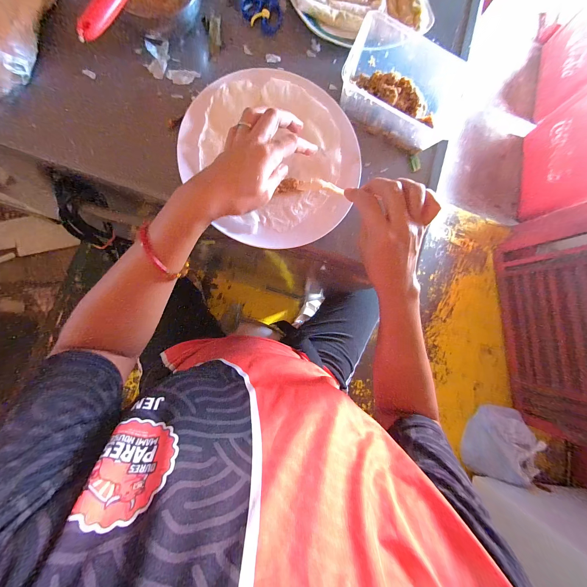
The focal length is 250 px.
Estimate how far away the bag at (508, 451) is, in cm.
116.3
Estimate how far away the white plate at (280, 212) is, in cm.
34.3
